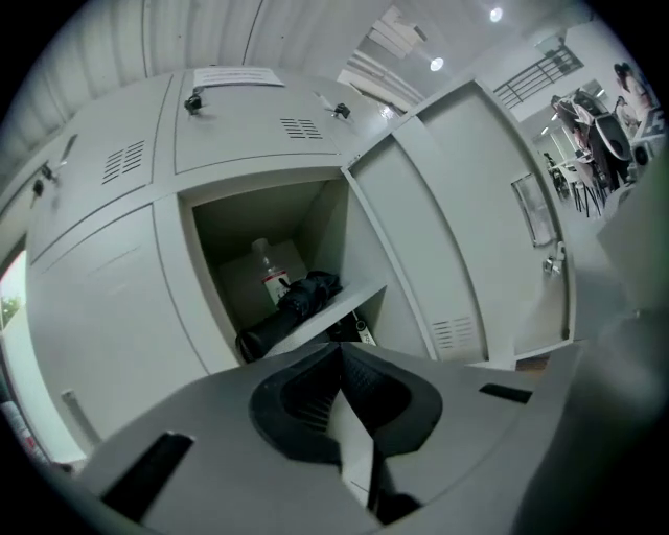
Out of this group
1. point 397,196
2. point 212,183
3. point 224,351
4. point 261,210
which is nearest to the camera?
point 224,351

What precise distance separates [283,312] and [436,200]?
0.866ft

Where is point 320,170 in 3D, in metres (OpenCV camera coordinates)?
(-0.024, -0.153, 0.225)

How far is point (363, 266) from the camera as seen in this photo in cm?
29.9

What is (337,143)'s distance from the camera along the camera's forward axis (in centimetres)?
25.4

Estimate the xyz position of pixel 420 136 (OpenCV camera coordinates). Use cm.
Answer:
(11.3, -17.5, 15.8)

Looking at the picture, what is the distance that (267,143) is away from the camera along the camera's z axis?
0.604 ft

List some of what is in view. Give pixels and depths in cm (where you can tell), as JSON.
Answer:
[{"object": "shelf", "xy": [340, 306], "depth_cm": 24.2}, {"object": "black folded umbrella", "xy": [284, 310], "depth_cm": 22.3}, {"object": "clear bottle", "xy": [271, 275]}]

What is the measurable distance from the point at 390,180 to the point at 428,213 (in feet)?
0.247

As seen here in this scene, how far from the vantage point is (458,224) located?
0.171 meters

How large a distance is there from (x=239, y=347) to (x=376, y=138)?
0.317 m

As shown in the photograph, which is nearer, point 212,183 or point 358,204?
point 212,183

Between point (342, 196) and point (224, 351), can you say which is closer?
point (224, 351)

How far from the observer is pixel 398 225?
23.1 cm

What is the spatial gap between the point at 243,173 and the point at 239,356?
204 mm

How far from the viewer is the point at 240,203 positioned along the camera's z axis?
213 millimetres

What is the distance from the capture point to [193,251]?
5.02 inches

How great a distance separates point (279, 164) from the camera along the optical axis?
186 mm
